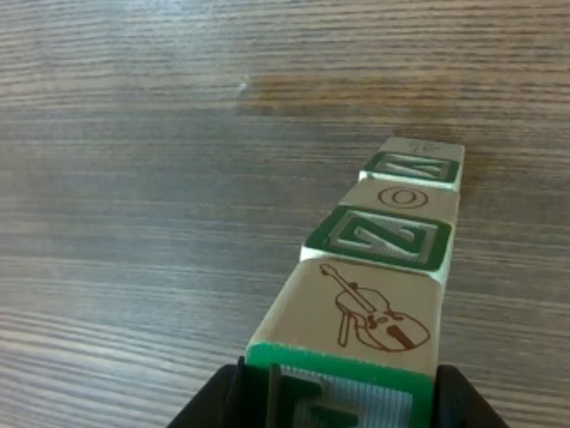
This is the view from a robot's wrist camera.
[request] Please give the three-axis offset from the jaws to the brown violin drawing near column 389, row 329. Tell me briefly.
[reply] That's 8 millimetres to the right, 11 millimetres up and 4 millimetres forward.
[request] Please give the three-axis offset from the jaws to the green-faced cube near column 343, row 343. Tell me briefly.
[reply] That's 1 millimetre to the right, 11 millimetres up and 1 millimetre back.
